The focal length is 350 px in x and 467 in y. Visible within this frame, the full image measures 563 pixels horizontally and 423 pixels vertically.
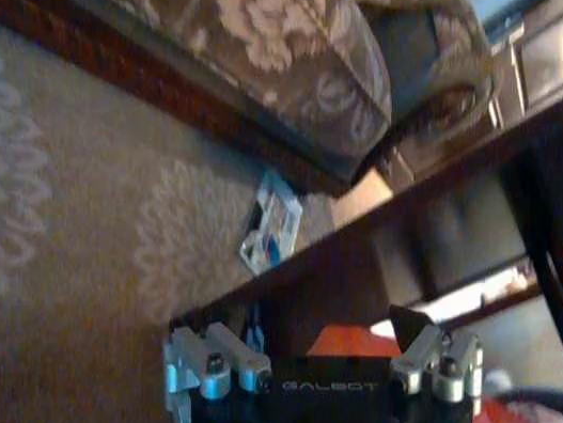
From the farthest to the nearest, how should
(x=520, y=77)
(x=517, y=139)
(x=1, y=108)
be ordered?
(x=520, y=77) → (x=1, y=108) → (x=517, y=139)

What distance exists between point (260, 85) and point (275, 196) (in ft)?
1.811

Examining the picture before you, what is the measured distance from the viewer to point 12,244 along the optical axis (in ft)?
1.782

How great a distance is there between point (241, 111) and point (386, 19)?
0.513 m

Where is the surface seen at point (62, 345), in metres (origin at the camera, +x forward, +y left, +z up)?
(0.556, 0.336, -0.154)

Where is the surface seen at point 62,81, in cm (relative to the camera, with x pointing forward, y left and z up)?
(67.6, 41.3, 18.5)

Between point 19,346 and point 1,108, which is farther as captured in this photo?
point 1,108

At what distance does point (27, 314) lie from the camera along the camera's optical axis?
1.744 feet

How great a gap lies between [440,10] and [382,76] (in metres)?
0.296

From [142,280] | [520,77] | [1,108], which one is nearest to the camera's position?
[1,108]

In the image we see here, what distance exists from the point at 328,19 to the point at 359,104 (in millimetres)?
222

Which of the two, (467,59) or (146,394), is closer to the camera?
(146,394)

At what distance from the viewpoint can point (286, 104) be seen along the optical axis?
28.05 inches

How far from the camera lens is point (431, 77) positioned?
38.84 inches

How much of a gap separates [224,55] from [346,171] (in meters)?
0.744

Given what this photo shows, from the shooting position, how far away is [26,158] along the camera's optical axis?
1.937 feet

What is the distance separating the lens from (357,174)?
1247 millimetres

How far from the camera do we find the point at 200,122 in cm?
82.7

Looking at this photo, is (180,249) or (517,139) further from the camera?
(180,249)

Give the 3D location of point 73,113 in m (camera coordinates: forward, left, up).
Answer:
(0.677, 0.393, 0.139)

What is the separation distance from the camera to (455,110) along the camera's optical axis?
109.8 centimetres

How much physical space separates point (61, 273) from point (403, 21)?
0.978 meters

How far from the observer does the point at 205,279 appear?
82.6 centimetres
